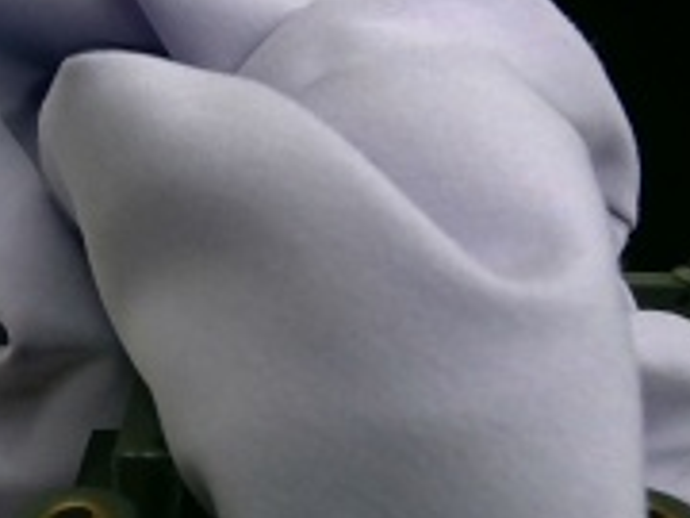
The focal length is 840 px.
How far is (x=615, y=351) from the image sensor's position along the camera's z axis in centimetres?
7.1

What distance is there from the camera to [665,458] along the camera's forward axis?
0.116m

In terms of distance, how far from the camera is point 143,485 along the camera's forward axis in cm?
7.9

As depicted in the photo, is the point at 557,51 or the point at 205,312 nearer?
the point at 205,312

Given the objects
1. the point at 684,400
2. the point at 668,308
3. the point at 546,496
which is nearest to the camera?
the point at 546,496

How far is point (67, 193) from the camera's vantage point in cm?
9.0

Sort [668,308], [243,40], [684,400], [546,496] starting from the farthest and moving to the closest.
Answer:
[668,308] > [684,400] > [243,40] > [546,496]

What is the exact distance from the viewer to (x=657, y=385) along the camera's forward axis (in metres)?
0.112

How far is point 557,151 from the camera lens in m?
0.077

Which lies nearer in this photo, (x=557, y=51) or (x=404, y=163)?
(x=404, y=163)

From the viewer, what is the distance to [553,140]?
0.256 feet

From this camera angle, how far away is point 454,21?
0.094 metres

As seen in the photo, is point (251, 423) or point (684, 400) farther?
point (684, 400)

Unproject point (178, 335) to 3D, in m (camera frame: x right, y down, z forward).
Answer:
(-0.015, 0.007, 0.071)

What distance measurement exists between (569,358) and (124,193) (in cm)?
4.0

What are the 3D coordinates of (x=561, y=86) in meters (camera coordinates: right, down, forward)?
(0.024, -0.019, 0.099)

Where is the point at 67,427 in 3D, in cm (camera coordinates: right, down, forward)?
(-3.4, 2.0, 9.7)

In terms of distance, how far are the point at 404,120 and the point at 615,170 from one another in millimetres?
40

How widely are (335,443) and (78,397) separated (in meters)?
0.046

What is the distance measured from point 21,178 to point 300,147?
0.044 metres

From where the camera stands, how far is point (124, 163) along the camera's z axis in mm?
73

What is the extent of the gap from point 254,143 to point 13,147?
0.042 meters

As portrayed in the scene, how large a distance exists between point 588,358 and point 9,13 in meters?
0.073
